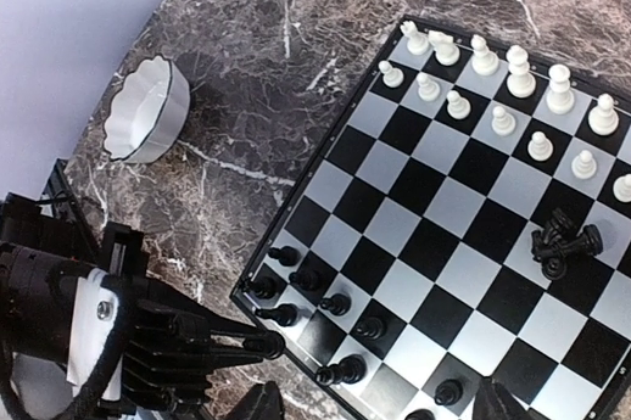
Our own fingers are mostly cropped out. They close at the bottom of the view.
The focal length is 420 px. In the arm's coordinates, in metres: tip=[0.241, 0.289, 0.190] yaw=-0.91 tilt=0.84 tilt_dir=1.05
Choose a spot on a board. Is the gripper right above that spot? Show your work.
Board: at (415, 207)
Where the gripper would land: (482, 354)
Error right in the image ≈ -0.041 m
Error up in the image ≈ 0.099 m
Image right, in the arm's axes = (cos(yaw), sin(yaw)) = (cos(-0.91), sin(-0.91)) = (0.614, -0.790)
Image up, in the arm's axes = (-sin(yaw), cos(yaw)) = (0.790, 0.614)
Move = error right · image right + error up · image up = -0.041 · (0.614, -0.790) + 0.099 · (0.790, 0.614) = (0.053, 0.093) m
Goal = tip + move = (0.241, 0.289) + (0.053, 0.093) = (0.294, 0.382) m
Length of the move = √(0.053² + 0.093²) = 0.107 m
Lined up (within 0.02 m)? 0.107 ≥ 0.02, so no
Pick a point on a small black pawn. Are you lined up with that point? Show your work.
Small black pawn: at (288, 256)
Where the gripper would land: (482, 354)
Error right in the image ≈ -0.139 m
Error up in the image ≈ 0.070 m
Image right, in the arm's axes = (cos(yaw), sin(yaw)) = (cos(-0.91), sin(-0.91)) = (0.614, -0.790)
Image up, in the arm's axes = (-sin(yaw), cos(yaw)) = (0.790, 0.614)
Move = error right · image right + error up · image up = -0.139 · (0.614, -0.790) + 0.070 · (0.790, 0.614) = (-0.030, 0.153) m
Goal = tip + move = (0.241, 0.289) + (-0.030, 0.153) = (0.211, 0.442) m
Length of the move = √((-0.030)² + 0.153²) = 0.156 m
Lined up (within 0.02 m)? 0.156 ≥ 0.02, so no
